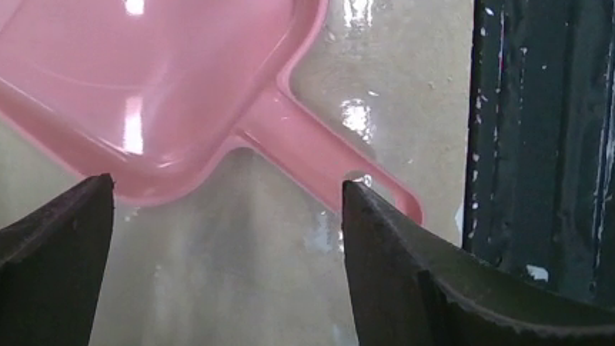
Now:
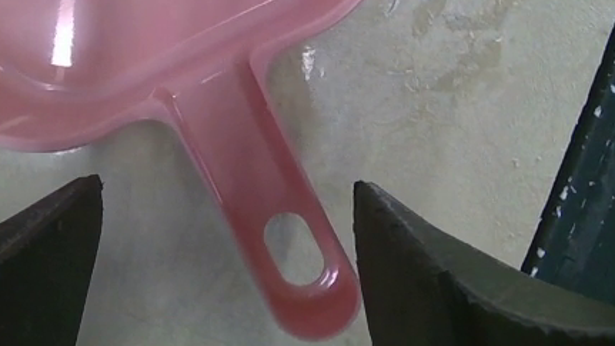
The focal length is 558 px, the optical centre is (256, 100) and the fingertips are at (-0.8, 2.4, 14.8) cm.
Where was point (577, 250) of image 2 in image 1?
[506, 150]
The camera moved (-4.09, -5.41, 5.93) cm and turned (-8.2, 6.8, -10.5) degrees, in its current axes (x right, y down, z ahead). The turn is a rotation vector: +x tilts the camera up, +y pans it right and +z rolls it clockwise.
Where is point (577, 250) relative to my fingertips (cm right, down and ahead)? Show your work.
Same point in image 1: (506, 150)
Lens distortion: small
With the camera's turn undone = (506, 150) rotated by (8.2, -6.8, 10.5) degrees = (424, 107)
Shift in x = 424 − 577 = -153 px
Pixels from centre = 424 − 256 = 168 px
Depth = (focal length × move right − pixels from centre × move ahead) ÷ shift = (558 × (-4.09) − 168 × 5.93) ÷ (-153) = (-2282.22 − 996.24) ÷ (-153) = -3278.46 ÷ (-153) = 21.4 cm
Right of the camera ≈ 12.5 cm
Down from the camera ≈ 5.8 cm
Offset = (right, down, depth) − fingertips = (12.5, 5.8, 21.4) − (-0.8, 2.4, 14.8) = (13.3, 3.4, 6.6) cm
Between the fingers? no
